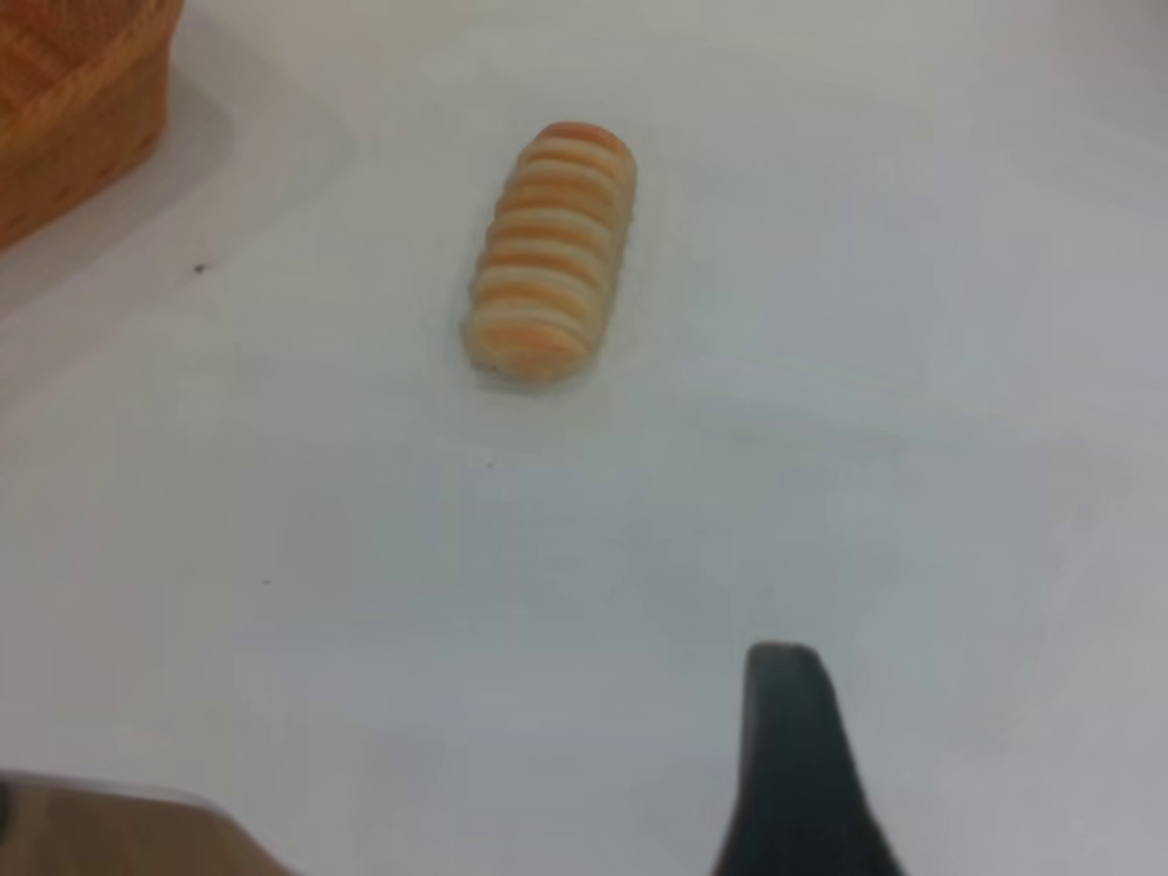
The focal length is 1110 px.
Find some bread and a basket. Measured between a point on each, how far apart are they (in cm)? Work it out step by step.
Bread: pixel (550, 265), depth ~ 49.8 cm
Basket: pixel (66, 135), depth ~ 48.9 cm
Offset across the image ~ 21.7 cm
Depth offset = 49.8 - 48.9 = 0.9 cm
Distance = sqrt(offset across the image**2 + depth offset**2) = sqrt(21.7**2 + 0.9**2) = 21.7 cm
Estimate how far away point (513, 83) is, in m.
0.613
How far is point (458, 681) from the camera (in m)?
0.431
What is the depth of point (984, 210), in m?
0.570
